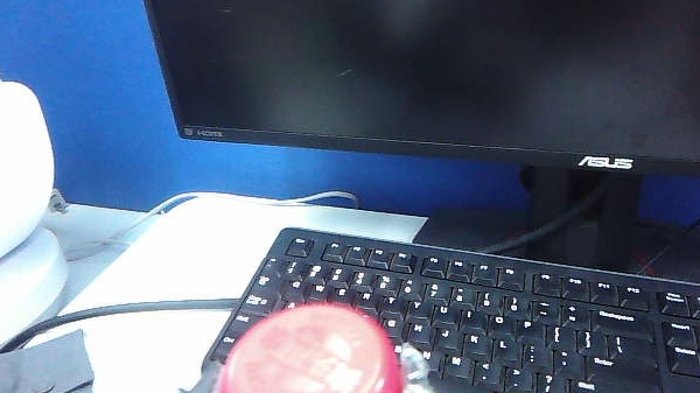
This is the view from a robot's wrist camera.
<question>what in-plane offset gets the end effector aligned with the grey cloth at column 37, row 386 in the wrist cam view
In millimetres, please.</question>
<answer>You'd go 215 millimetres to the left and 238 millimetres down.</answer>
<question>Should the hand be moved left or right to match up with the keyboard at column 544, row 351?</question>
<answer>For the keyboard at column 544, row 351, it's right.</answer>
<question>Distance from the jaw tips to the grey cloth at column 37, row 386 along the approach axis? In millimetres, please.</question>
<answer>About 160 millimetres.</answer>
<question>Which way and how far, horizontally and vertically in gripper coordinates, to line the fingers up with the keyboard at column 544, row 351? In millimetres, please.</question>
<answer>The sideways and vertical offset from the gripper's axis to the keyboard at column 544, row 351 is 124 millimetres to the right and 206 millimetres down.</answer>
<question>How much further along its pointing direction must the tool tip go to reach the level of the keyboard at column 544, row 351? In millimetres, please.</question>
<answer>171 millimetres or so.</answer>
